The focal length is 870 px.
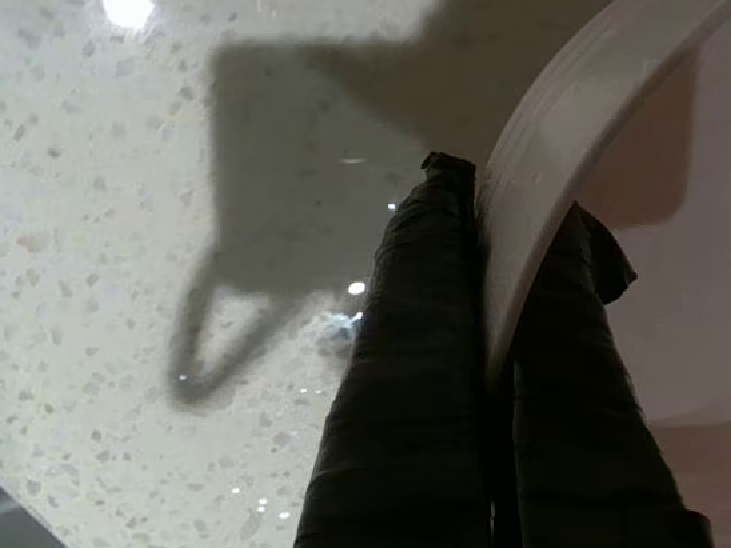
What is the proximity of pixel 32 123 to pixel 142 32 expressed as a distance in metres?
0.028

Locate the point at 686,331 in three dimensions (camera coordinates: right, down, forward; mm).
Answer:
(64, 11, 170)

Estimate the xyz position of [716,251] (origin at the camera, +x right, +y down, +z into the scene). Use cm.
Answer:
(6.8, -0.4, 16.4)

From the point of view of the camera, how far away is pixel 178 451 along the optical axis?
0.209 metres

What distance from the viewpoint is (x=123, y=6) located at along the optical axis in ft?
0.537

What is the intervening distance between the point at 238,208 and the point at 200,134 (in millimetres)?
18

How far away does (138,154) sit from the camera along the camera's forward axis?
17.6cm

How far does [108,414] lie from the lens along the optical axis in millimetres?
202

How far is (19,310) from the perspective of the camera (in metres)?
0.188

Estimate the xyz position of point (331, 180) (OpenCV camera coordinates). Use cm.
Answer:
(-0.7, -2.0, 18.4)

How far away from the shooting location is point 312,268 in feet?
0.630

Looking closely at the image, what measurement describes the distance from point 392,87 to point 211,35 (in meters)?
0.037

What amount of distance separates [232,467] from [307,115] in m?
0.089

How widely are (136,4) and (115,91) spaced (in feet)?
0.057

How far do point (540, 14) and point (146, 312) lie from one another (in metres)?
0.105

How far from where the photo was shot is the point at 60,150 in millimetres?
175

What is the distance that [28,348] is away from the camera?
0.632ft

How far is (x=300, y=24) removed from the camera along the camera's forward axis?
6.65 inches
